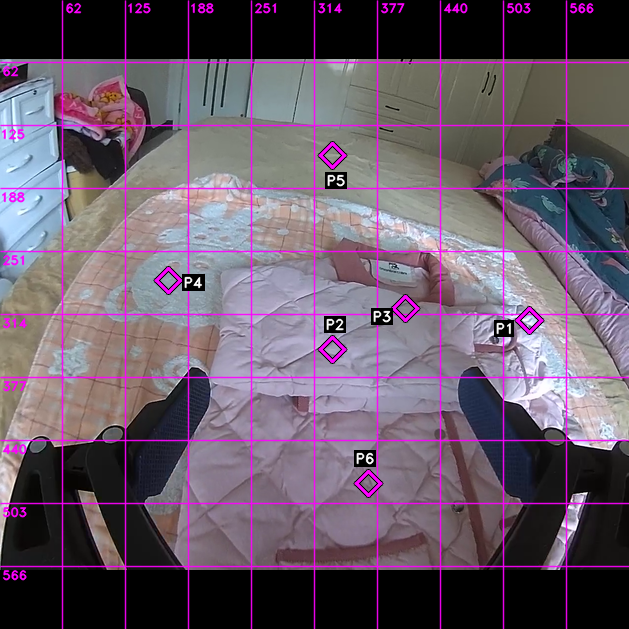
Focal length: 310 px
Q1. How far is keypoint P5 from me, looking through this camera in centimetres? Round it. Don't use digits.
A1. One hundred eight centimetres.

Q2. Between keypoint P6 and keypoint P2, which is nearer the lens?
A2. Keypoint P6.

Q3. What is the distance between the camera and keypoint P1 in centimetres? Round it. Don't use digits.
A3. Forty-seven centimetres.

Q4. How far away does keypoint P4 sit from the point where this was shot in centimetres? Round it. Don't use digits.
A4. Forty-five centimetres.

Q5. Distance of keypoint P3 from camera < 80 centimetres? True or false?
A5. True.

